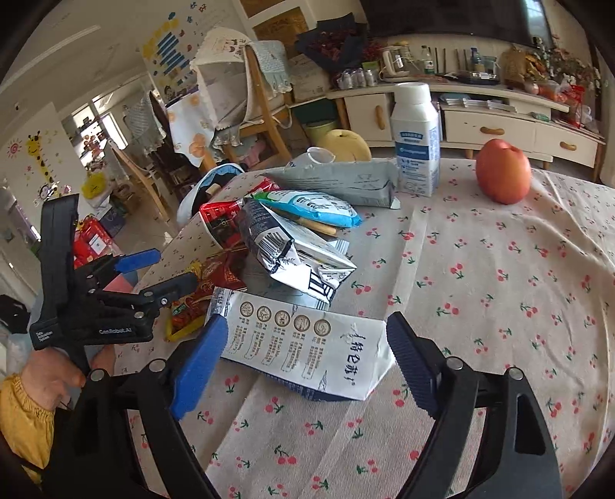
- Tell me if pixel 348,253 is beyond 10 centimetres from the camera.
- Yes.
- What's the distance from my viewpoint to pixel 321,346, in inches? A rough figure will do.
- 6 inches.
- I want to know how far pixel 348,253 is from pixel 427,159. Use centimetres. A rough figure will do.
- 14 centimetres.
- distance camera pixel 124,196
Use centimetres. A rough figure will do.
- 252 centimetres.
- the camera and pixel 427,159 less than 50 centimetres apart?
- Yes.
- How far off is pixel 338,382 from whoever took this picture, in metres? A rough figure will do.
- 0.13 metres.
